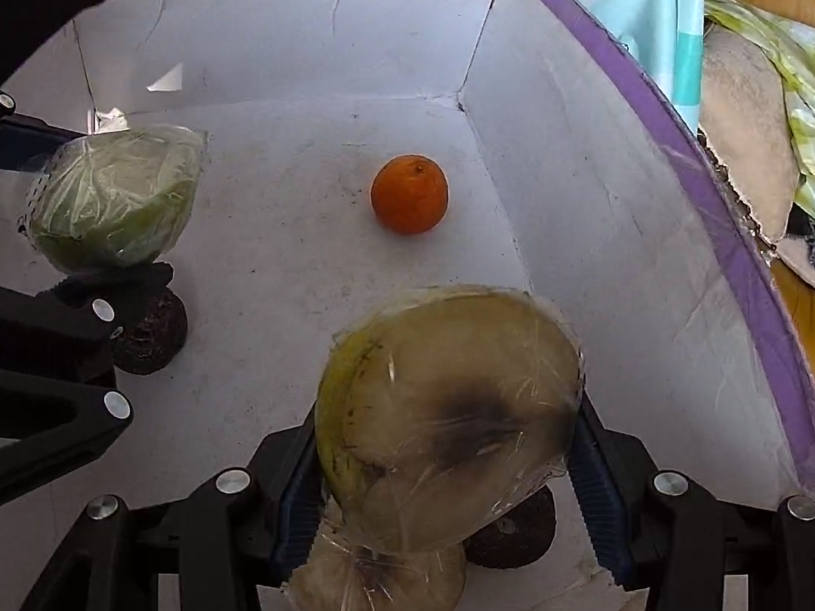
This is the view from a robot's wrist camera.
In this image, the depth of the orange at column 410, row 195 is roughly 21 cm.
The orange at column 410, row 195 is approximately 4 cm in width.
The depth of the dark round fruit at column 149, row 333 is 15 cm.
The dark round fruit at column 149, row 333 and the orange at column 410, row 195 sit about 13 cm from each other.
